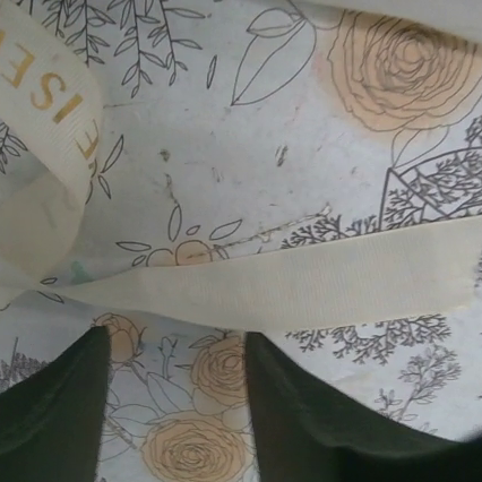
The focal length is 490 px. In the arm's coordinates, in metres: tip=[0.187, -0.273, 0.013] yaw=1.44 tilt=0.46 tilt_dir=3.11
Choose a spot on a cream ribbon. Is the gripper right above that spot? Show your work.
Cream ribbon: at (395, 274)
Going straight down, the gripper lands at: (181, 324)
Error right in the image ≈ 0.064 m
Error up in the image ≈ 0.021 m
Image right, in the arm's axes = (cos(yaw), sin(yaw)) = (cos(1.44), sin(1.44)) = (0.130, 0.991)
Image up, in the arm's axes = (-sin(yaw), cos(yaw)) = (-0.991, 0.130)
Move = error right × image right + error up × image up = 0.064 × (0.130, 0.991) + 0.021 × (-0.991, 0.130) = (-0.012, 0.066) m
Goal = tip + move = (0.187, -0.273) + (-0.012, 0.066) = (0.175, -0.207) m
Length of the move = √((-0.012)² + 0.066²) = 0.067 m
Lined up (within 0.02 m)? 0.067 ≥ 0.02, so no
